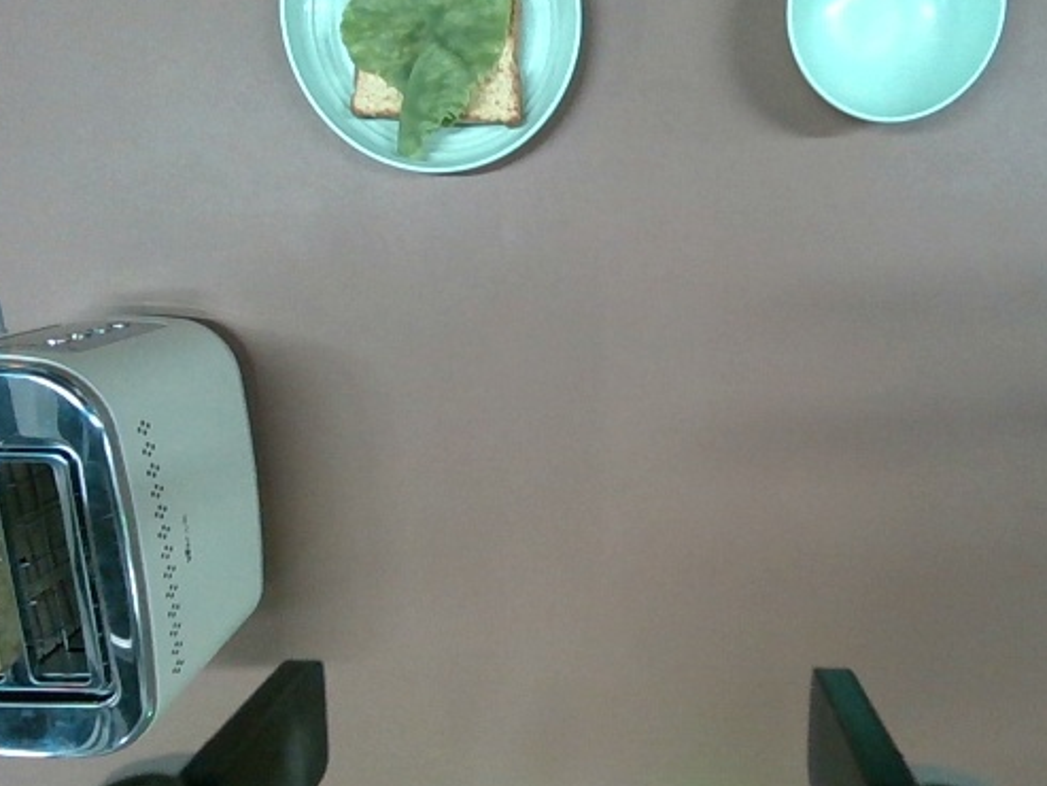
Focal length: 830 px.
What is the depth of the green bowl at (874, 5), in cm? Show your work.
Actual size ≈ 13.4 cm
Endpoints: (788, 5), (1005, 5)
Size in pixels = 1005 - 788 = 217 px
Depth = focal length × actual size / size in pixels = 830 × 13.4 / 217 = 51.3 cm
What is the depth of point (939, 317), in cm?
60.4
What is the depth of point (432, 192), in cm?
59.0
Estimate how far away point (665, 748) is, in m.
0.693
